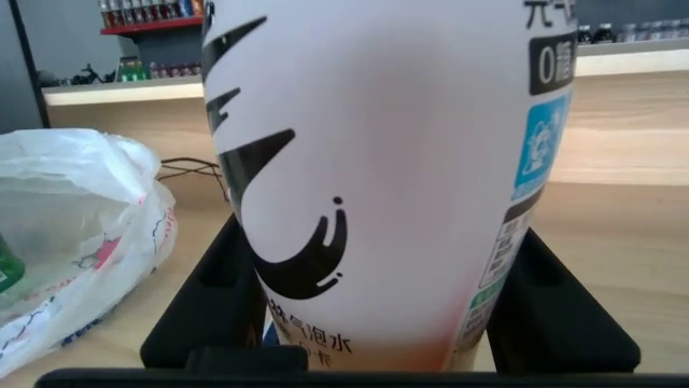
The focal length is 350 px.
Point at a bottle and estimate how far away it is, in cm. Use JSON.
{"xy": [376, 184], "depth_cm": 5.6}
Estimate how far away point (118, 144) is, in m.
0.388
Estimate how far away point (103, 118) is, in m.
0.586
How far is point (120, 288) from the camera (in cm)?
30.1
